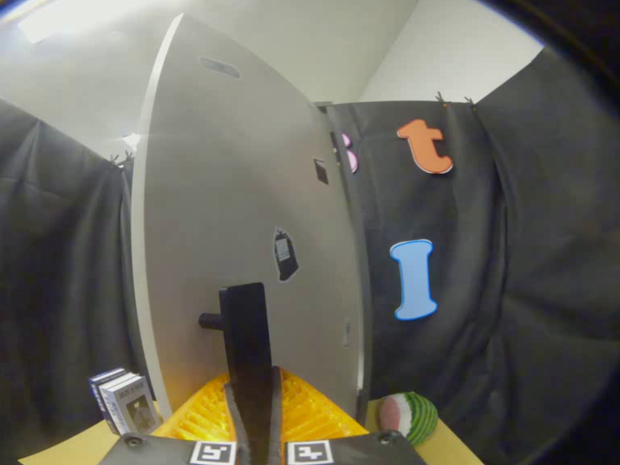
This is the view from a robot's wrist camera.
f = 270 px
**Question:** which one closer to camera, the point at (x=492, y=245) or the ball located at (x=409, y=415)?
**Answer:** the ball located at (x=409, y=415)

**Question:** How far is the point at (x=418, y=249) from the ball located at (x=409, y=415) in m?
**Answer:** 0.598 meters

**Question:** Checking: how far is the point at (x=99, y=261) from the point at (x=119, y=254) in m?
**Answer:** 0.134 meters

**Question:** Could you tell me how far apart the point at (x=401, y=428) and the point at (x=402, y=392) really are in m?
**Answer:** 0.374 meters

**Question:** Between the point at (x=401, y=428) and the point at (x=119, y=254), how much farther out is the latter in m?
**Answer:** 0.472 meters

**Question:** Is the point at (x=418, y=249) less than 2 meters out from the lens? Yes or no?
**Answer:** yes

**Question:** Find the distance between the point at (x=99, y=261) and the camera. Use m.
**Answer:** 0.799 meters

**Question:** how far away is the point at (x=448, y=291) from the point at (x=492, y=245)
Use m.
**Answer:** 0.261 meters

